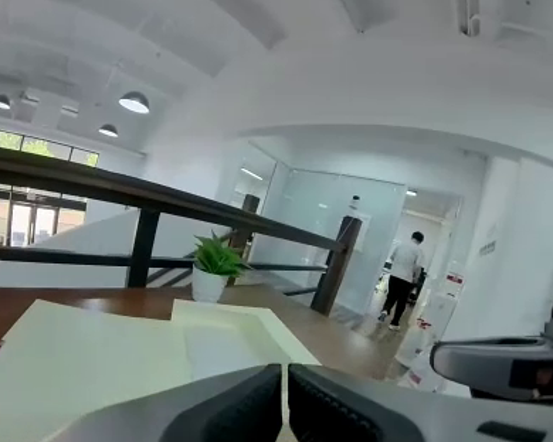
Q: How far away does the spot at pixel (384, 376) sit from the point where this was shot?
(A) 148 mm
(B) 242 mm
(C) 647 mm
(D) 396 mm
A: D
Q: Calculate the distance from the spot at pixel (156, 302) to the spot at pixel (210, 214).
(A) 343 mm
(B) 567 mm
A: A
Q: What distance is the spot at pixel (156, 302) from the camera at?
(A) 287 mm
(B) 173 mm
(C) 105 mm
(D) 474 mm
A: D
Q: From the camera's viewpoint, is the spot at pixel (210, 214) closer in than the spot at pixel (433, 116)?
(A) Yes
(B) No
A: A
